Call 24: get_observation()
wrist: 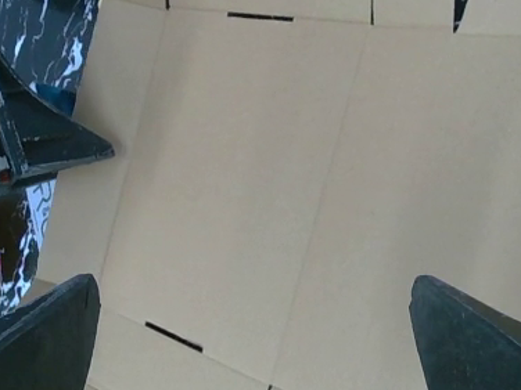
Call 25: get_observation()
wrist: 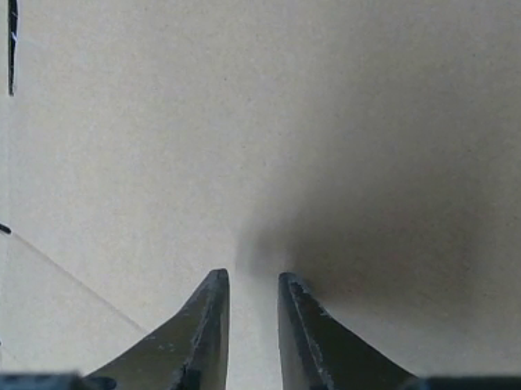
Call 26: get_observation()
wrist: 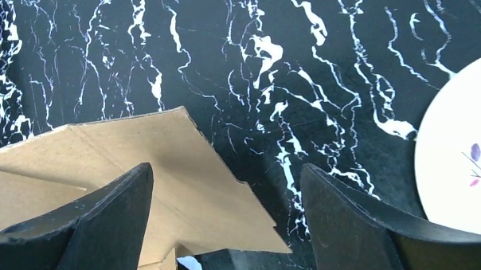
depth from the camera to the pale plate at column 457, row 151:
0.240 m
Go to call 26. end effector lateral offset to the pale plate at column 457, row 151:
right: 0.179 m
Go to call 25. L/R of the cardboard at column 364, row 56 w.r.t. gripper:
right
